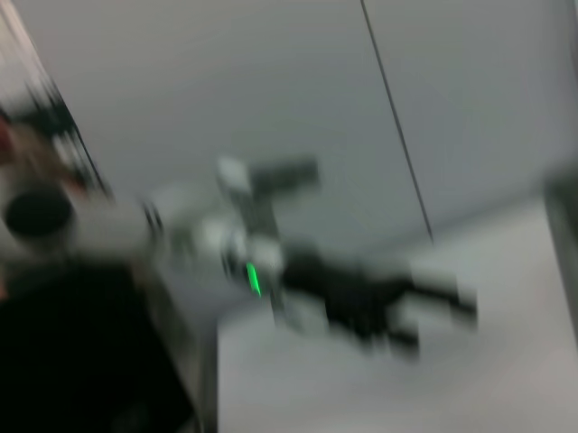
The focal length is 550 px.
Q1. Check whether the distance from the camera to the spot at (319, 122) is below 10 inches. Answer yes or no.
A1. No.

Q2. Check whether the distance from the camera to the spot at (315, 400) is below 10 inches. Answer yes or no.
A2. No.

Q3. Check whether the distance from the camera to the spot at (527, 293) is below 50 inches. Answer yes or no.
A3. Yes.

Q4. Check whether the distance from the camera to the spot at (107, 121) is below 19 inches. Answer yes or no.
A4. No.

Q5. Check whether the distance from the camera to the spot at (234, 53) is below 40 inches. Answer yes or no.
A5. Yes.

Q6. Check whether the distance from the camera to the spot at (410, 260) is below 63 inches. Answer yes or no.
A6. Yes.

